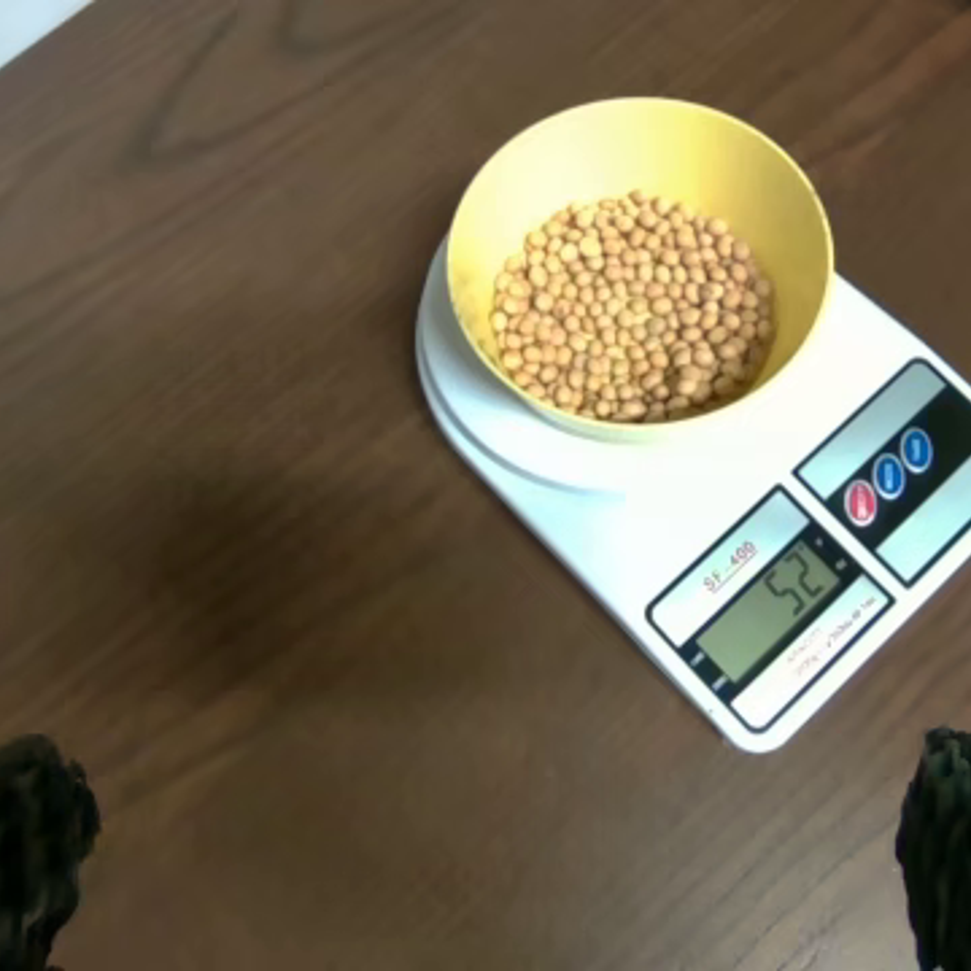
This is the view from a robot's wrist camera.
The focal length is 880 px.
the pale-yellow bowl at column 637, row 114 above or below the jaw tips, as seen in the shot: above
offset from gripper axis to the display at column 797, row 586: right: 10 centimeters, then down: 9 centimeters
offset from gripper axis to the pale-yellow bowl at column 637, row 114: right: 5 centimeters, then up: 6 centimeters
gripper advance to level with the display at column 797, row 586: 18 centimeters
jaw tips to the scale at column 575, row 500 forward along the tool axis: 21 centimeters
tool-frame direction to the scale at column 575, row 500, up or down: down
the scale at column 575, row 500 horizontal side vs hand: right
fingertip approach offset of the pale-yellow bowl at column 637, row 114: 25 centimeters
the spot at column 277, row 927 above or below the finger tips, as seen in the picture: below
